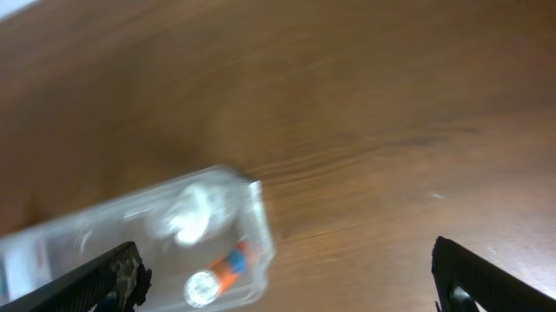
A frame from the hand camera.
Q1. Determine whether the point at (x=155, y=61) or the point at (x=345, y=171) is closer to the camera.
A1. The point at (x=345, y=171).

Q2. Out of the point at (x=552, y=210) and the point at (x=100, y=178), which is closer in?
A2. The point at (x=552, y=210).

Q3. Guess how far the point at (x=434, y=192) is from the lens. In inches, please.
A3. 12.6 inches.

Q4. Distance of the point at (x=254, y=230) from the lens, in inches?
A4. 13.9 inches.

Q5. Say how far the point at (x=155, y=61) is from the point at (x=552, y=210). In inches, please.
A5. 20.6 inches.

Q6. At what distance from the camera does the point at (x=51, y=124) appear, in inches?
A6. 17.9 inches.

